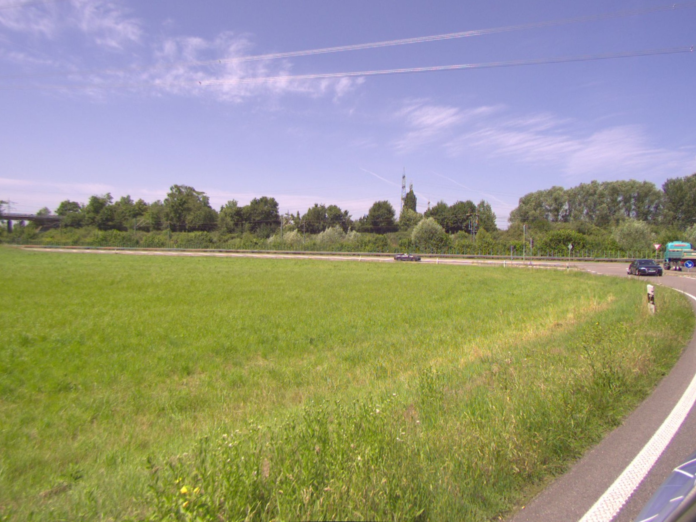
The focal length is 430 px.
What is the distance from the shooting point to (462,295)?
22826mm

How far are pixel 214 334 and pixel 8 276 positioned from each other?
73.2 ft

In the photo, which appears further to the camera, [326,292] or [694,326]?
[326,292]

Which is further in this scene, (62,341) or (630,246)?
(630,246)

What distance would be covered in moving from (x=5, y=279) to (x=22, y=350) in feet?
66.1

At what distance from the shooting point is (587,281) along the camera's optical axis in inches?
1244

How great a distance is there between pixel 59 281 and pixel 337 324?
19.9 metres

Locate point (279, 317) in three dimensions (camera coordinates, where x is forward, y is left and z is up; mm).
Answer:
(14244, 2262, -1807)

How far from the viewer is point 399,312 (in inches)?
646

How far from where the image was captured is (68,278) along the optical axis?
87.9 ft

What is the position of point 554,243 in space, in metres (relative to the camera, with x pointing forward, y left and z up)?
(76.83, -36.44, 3.02)

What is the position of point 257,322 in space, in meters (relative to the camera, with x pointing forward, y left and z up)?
(13.34, 2.80, -1.85)

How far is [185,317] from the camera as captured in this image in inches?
578

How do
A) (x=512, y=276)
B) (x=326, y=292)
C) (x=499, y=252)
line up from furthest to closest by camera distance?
(x=499, y=252), (x=512, y=276), (x=326, y=292)

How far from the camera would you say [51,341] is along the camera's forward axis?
10498 mm

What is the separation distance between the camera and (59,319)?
1339 centimetres

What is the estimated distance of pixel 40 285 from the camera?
2329cm

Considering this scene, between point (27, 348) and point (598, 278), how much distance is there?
35.7m

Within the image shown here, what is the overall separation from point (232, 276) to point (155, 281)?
613 centimetres

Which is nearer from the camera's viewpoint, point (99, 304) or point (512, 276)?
point (99, 304)

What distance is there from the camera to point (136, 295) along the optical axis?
19.8m

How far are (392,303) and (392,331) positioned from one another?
17.4 feet

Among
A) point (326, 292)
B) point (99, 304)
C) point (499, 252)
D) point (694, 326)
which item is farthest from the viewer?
point (499, 252)
